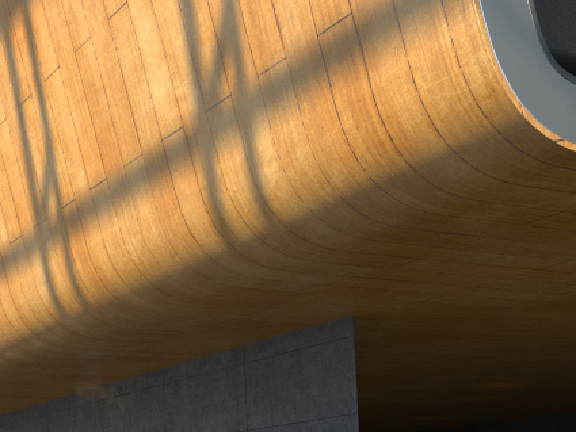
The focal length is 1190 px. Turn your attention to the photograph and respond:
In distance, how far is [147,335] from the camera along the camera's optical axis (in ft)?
30.8

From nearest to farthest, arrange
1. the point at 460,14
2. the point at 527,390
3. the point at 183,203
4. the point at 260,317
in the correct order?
the point at 460,14
the point at 183,203
the point at 260,317
the point at 527,390

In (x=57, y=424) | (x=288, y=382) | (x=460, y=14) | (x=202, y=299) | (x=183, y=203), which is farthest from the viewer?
(x=57, y=424)

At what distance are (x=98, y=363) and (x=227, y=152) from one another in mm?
4795

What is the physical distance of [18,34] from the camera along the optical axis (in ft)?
28.9

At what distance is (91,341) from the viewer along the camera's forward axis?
964 centimetres

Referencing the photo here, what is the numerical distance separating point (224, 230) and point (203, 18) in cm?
118

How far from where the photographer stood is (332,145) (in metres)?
5.92

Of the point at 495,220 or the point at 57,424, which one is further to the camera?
the point at 57,424

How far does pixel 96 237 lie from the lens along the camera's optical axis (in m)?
8.25

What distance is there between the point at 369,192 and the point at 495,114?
1009mm

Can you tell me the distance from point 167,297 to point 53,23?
6.59 ft

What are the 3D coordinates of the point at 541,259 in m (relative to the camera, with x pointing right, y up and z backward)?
(1.48, -0.26, -7.15)

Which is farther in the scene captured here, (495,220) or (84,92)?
(84,92)

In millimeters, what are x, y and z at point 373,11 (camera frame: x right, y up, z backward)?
(371, 891, -5510)

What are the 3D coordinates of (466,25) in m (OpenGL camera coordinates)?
(0.72, 0.76, -5.04)

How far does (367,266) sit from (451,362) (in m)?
4.98

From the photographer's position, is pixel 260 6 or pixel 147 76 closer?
pixel 260 6

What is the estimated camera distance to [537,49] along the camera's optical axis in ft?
16.8

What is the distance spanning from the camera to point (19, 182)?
9251mm

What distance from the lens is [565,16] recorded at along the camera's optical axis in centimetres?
1399

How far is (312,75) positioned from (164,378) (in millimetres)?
6052

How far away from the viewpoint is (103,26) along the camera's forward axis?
767 centimetres
